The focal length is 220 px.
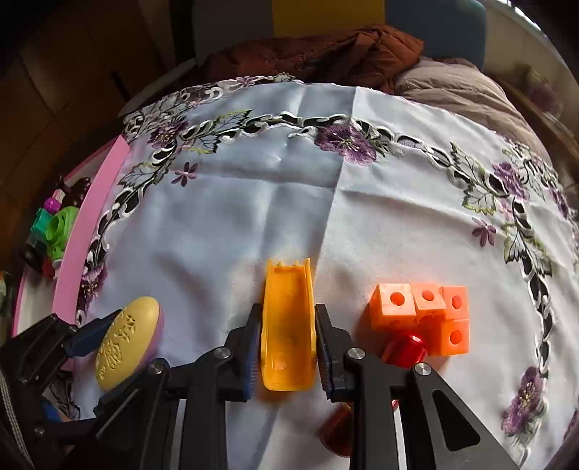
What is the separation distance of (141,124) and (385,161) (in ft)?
1.231

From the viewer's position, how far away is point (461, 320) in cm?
9.2

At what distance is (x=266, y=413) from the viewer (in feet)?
0.322

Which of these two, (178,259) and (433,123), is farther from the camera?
(433,123)

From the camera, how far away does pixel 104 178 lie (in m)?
0.190

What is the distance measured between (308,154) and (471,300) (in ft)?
0.567

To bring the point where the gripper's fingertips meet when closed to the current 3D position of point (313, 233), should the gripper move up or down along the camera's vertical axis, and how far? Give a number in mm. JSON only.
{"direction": "up", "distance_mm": 49}

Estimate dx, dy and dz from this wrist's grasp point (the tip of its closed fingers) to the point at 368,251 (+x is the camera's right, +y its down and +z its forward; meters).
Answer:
(0.050, -0.037, 0.007)

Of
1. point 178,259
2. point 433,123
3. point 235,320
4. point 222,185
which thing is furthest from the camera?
point 433,123

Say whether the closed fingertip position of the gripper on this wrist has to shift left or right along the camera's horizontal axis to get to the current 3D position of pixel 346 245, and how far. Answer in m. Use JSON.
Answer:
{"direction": "right", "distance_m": 0.036}

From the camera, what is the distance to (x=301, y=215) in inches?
5.97

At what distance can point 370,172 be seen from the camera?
0.538ft

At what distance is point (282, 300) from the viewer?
11.5 cm

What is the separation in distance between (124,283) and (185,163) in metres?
0.125

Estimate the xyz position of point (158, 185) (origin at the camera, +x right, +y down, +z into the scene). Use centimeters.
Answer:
(-12.3, -6.5, 18.0)

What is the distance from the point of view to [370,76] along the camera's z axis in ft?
1.112

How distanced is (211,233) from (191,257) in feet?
0.075

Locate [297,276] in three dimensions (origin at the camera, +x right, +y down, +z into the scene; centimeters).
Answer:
(0.5, 1.3, 12.6)

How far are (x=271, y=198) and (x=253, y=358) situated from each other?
114 millimetres

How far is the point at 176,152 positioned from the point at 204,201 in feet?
0.350

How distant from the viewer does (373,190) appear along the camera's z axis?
156 millimetres

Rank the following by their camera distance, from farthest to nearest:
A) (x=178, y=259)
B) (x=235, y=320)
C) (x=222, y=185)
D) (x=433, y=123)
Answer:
(x=433, y=123) > (x=222, y=185) > (x=178, y=259) > (x=235, y=320)

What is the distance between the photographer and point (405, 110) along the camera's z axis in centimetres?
20.6

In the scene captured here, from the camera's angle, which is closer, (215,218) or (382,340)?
(382,340)

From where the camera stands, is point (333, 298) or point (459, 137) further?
point (459, 137)

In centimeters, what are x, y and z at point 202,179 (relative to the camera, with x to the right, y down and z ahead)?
(-7.4, -6.4, 17.7)

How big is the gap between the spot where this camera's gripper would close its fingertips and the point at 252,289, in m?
0.027
